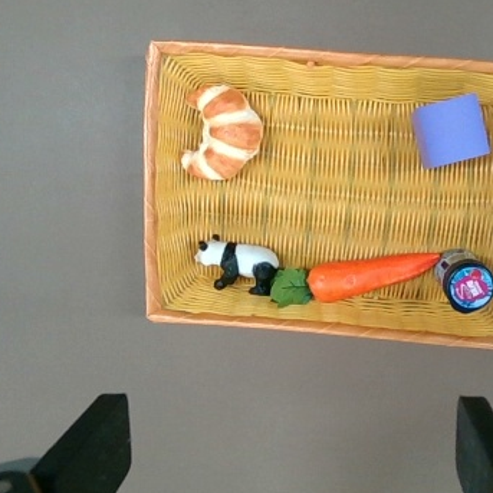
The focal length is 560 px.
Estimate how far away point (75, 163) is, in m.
0.620
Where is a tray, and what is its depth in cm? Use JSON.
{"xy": [338, 56], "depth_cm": 54.0}
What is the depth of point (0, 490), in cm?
10.3
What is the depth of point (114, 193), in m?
0.621
